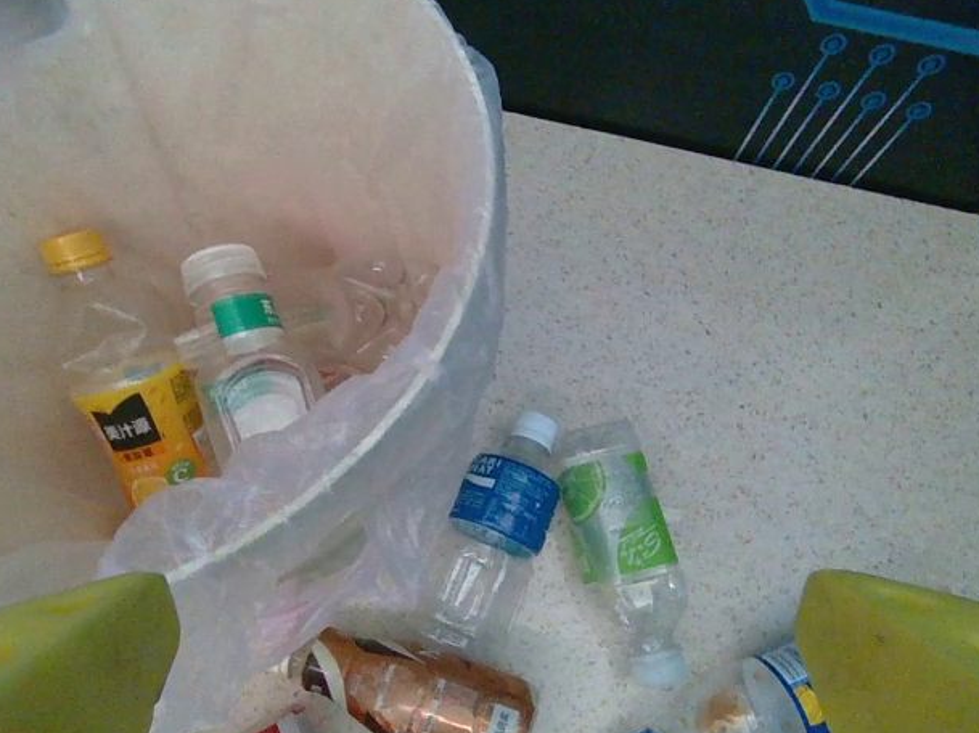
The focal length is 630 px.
Taking x as the pixel column, increasing rightward, which object would argmax over x return: the blue-capped bottle at [481, 563] or the orange juice bottle at [127, 380]?
Answer:
the blue-capped bottle
Would shoving the orange juice bottle at [127, 380] rightward bring it closer to the middle of the picture?
Answer:
yes
